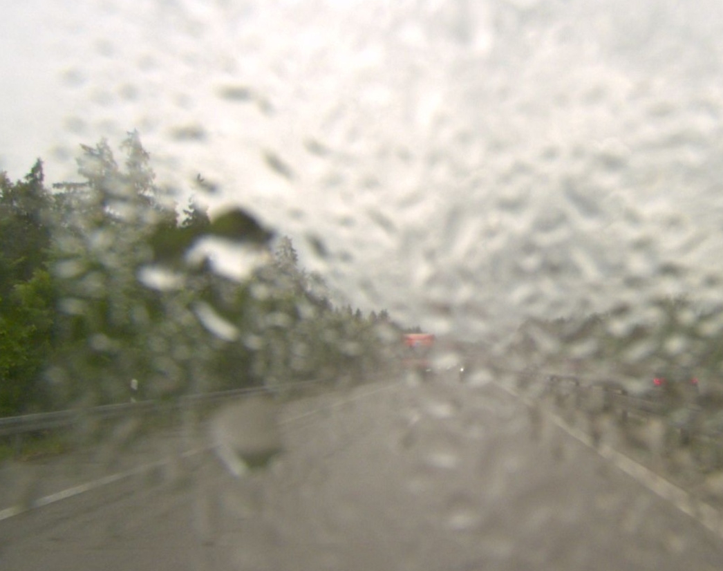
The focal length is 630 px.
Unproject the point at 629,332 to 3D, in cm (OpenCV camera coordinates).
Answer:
(3307, 575, 7256)

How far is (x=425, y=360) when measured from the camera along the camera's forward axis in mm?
51169

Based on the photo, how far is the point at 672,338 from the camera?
54.5 metres

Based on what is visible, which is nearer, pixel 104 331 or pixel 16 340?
pixel 16 340

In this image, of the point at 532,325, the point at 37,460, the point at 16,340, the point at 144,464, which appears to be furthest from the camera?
the point at 16,340

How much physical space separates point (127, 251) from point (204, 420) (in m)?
5.76

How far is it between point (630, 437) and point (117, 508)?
9.24 m

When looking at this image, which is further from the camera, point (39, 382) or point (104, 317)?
point (104, 317)

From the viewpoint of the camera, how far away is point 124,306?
21118mm

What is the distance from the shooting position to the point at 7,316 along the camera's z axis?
1695cm

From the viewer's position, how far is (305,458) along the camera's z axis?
36.2ft

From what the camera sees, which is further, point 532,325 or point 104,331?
point 104,331

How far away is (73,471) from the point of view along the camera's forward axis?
11.3 m

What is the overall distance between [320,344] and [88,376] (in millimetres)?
26577

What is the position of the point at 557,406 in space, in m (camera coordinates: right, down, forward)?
(6.56, 3.99, 19.70)

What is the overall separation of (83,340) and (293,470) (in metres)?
12.0

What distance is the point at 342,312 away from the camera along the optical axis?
61.0 meters

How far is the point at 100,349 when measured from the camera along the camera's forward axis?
21.1 metres

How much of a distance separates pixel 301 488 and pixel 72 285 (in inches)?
601

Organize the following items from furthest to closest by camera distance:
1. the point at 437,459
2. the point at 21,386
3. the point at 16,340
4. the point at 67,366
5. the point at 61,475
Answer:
1. the point at 67,366
2. the point at 21,386
3. the point at 16,340
4. the point at 61,475
5. the point at 437,459

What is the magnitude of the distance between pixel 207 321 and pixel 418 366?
1027 inches

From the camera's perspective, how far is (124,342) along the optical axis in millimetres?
20274

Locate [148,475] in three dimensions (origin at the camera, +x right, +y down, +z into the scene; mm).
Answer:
(-3285, 3077, 10383)
